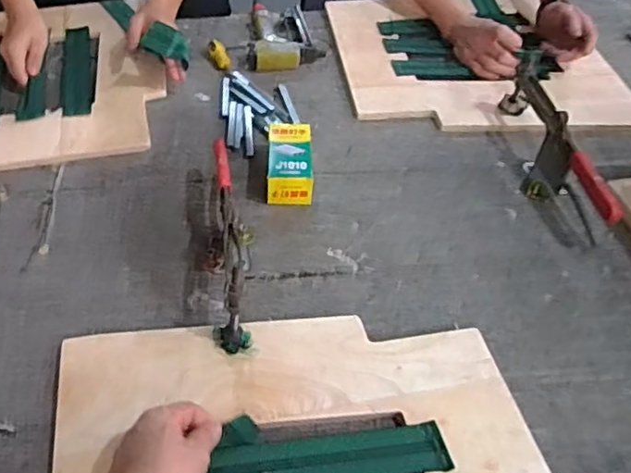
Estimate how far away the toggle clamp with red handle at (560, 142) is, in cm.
86.6
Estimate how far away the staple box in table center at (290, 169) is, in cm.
87.7
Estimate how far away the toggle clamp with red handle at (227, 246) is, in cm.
74.6
